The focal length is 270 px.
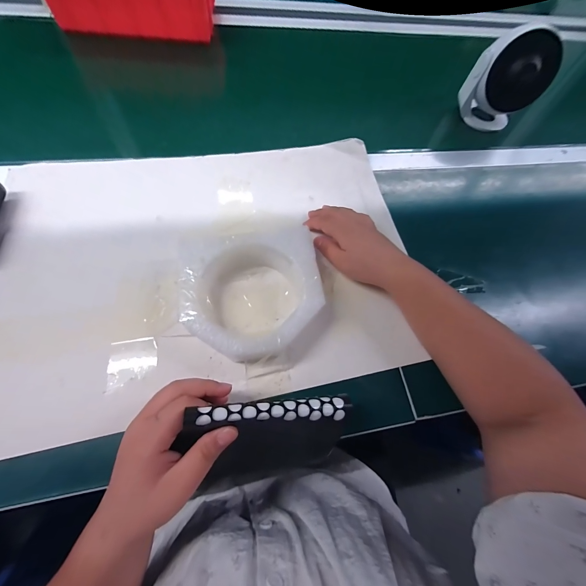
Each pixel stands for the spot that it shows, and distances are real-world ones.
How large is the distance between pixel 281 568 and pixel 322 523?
52 millimetres

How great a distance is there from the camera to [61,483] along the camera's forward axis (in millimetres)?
225

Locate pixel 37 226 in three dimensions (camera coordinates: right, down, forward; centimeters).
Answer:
(-30.1, -7.8, 31.5)

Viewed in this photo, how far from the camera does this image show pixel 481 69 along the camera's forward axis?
44.5cm

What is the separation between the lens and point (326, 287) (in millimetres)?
327

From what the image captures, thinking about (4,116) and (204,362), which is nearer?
(204,362)

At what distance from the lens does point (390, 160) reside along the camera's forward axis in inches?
17.10

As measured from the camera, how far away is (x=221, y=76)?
682 mm

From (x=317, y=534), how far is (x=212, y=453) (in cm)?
12.6

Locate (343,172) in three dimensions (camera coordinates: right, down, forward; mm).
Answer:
(76, -181, 401)

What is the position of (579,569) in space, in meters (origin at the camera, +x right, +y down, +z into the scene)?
(0.160, 0.155, 0.149)

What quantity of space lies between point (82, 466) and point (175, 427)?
0.379 feet

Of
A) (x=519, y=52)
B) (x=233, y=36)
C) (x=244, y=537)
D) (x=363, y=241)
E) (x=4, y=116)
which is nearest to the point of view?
(x=244, y=537)

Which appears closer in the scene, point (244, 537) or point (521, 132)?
point (244, 537)

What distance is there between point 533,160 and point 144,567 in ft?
2.506

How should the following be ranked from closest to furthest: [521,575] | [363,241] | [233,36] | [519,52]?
[521,575], [363,241], [519,52], [233,36]

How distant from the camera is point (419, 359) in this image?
0.298 metres

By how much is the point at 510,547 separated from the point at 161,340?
12.58 inches

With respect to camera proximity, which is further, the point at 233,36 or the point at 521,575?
the point at 233,36

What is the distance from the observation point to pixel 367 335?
0.305m

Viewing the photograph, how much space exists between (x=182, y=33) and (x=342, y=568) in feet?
2.643

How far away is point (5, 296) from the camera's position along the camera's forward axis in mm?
282

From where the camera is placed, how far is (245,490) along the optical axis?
13.86 inches
